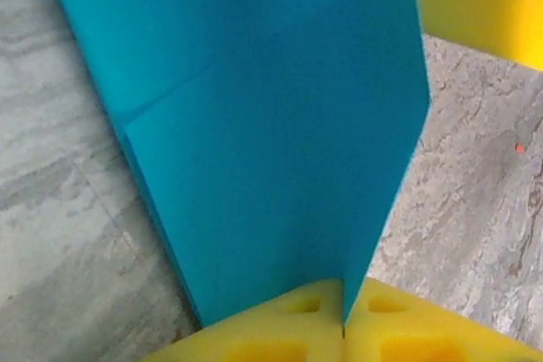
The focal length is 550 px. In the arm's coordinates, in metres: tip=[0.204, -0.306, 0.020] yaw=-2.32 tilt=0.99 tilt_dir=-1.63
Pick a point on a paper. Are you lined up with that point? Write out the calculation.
Paper: at (256, 49)
Spot straight below the gripper: (299, 301)
Offset right in the picture ~ -0.023 m
Offset up in the picture ~ 0.040 m
Picture right, in the arm's axes = (cos(yaw), sin(yaw)) = (cos(-2.32), sin(-2.32)) = (-0.681, -0.732)
Picture up, in the arm's axes = (-sin(yaw), cos(yaw)) = (0.732, -0.681)
Move = offset right * picture right + offset up * picture up = -0.023 * (-0.681, -0.732) + 0.040 * (0.732, -0.681) = (0.045, -0.010) m
Goal = tip + move = (0.204, -0.306) + (0.045, -0.010) = (0.249, -0.316) m
Distance to move = sqrt(0.045**2 + (-0.010)**2) = 0.046 m
Lined up (within 0.02 m)? 0.046 >= 0.02, so no
